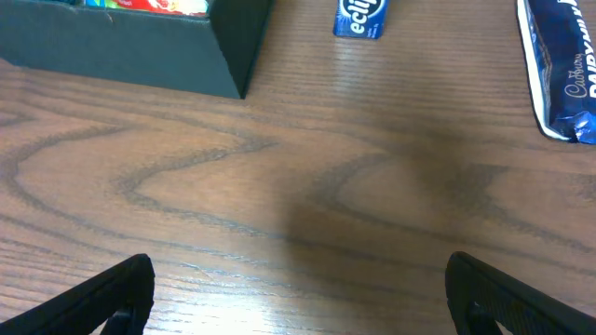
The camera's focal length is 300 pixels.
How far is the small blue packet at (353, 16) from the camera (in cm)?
21.9
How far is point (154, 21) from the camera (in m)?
0.168
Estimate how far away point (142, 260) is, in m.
0.093
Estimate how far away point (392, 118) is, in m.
0.217
